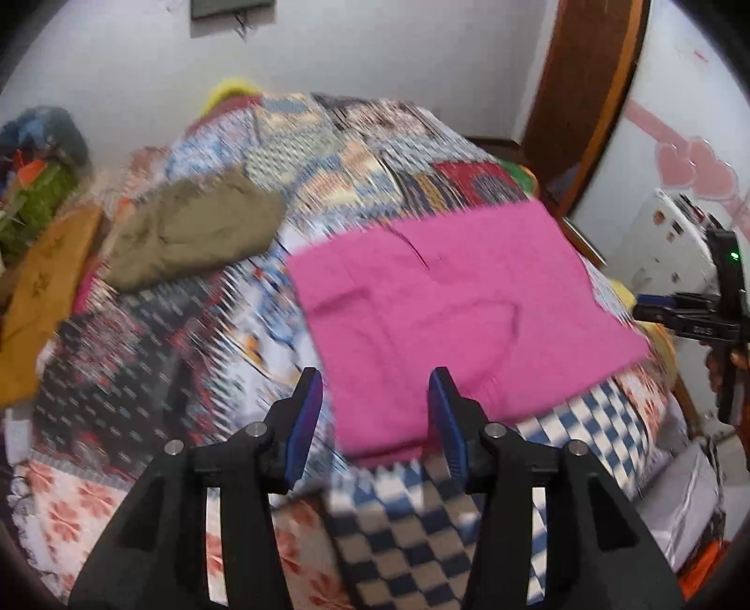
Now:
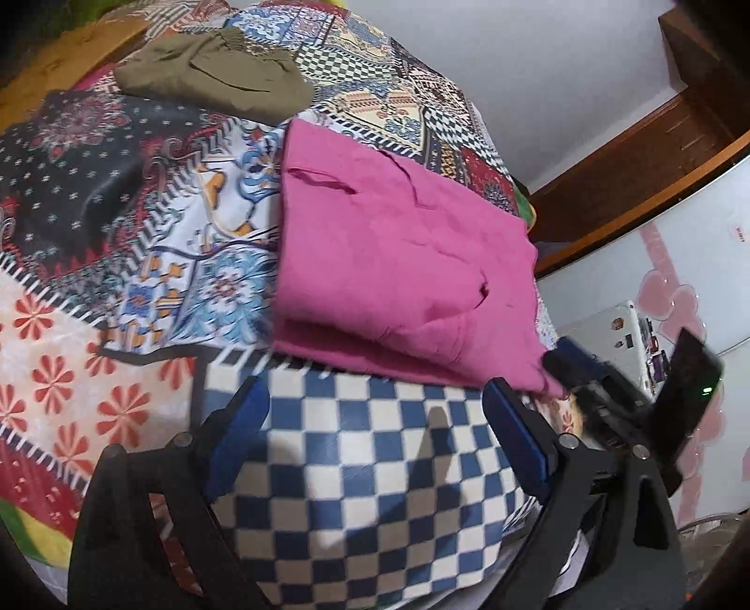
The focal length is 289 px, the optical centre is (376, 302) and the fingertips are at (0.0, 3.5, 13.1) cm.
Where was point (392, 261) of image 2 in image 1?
[423, 353]
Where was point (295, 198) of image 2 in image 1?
[323, 335]
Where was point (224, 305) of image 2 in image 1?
[314, 448]
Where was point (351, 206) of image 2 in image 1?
[373, 309]
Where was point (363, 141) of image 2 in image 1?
[349, 223]
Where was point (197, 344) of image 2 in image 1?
[309, 485]
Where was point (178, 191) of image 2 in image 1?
[223, 361]
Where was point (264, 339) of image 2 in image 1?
[352, 464]
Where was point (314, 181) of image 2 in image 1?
[332, 304]
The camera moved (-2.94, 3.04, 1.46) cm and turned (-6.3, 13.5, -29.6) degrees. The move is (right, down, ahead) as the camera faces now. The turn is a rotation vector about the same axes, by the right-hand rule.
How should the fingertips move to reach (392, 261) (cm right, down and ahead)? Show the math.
In image 1: (423, 353)
Lens distortion: small
Without the rotation = (423, 353) rotated by (6.3, -13.5, 29.6) degrees = (334, 321)
Parallax in y = 321 - 261 = 60 px
Pixels from centre = 321 - 302 = 19 px
Depth = (focal length * move down - pixels from centre * move ahead) / parallax = (289 * 3.04 - 19 * 1.46) / 60 = (878.56 - 27.74) / 60 = 850.82 / 60 = 14.2 cm
Right of the camera = (x - centre x) * depth / focal length = (392 - 376) * 14.2 / 289 = 0.8 cm
Down from the camera = (y - centre y) * depth / focal length = (261 - 302) * 14.2 / 289 = -2.0 cm
From the fingertips = (right, down, depth) - fingertips = (0.8, -2.0, 14.2) - (0.0, 3.5, 13.1) = (0.8, -5.5, 1.1) cm
Would the fingertips close on that exact spot? no
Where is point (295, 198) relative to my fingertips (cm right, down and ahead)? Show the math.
In image 1: (323, 335)
Lens distortion: too large to triangulate
Depth by eye ≈ 14.2 cm
Right of the camera ≈ -4.3 cm
Down from the camera ≈ -5.5 cm
From the fingertips = (right, down, depth) - fingertips = (-4.3, -5.5, 14.2) - (0.0, 3.5, 13.1) = (-4.3, -9.0, 1.1) cm
Would the fingertips close on that exact spot? no
